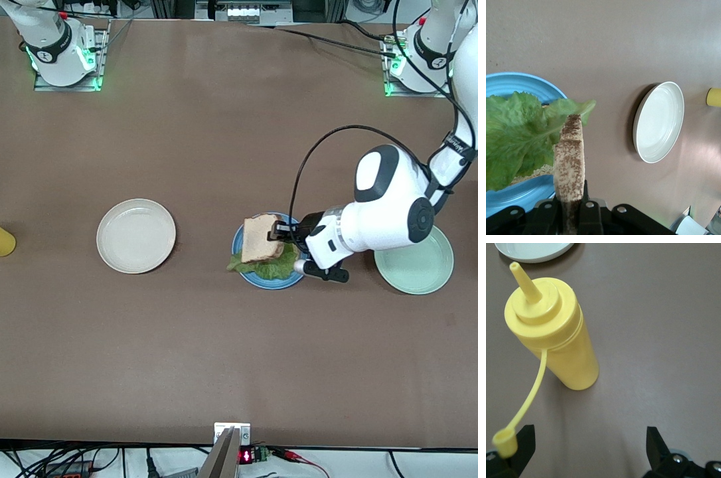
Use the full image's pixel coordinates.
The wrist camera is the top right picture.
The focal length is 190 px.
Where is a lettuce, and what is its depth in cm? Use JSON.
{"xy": [511, 137], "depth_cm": 22.2}
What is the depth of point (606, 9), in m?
0.310
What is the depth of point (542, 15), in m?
0.249
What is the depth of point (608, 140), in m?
0.385
